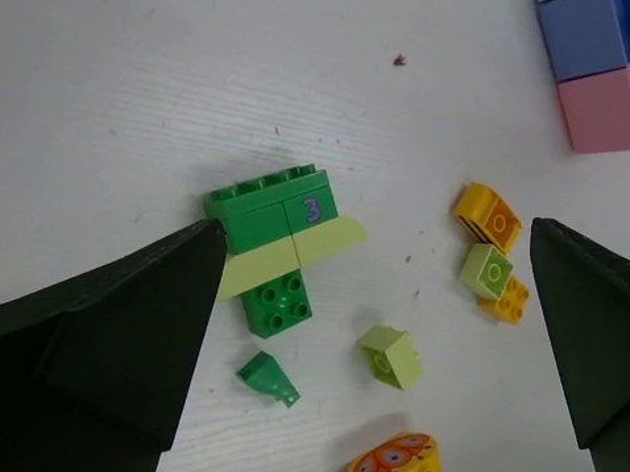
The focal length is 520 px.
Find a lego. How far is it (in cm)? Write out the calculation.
Position in the image: (388, 356)
Edges: (377, 326), (409, 388)
Apparent size = √((409 − 377)² + (388 − 326)²) = 70 px
Physical size ≈ 4.4 cm
Depth = focal length × physical size ÷ apparent size = 520 × 4.4 ÷ 70 = 32.7 cm
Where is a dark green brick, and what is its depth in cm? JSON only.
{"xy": [274, 212], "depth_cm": 27.6}
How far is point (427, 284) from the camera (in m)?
0.378
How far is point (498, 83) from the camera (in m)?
0.439
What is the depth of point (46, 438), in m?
0.076
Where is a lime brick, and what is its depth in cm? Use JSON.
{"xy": [486, 270], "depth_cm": 38.8}
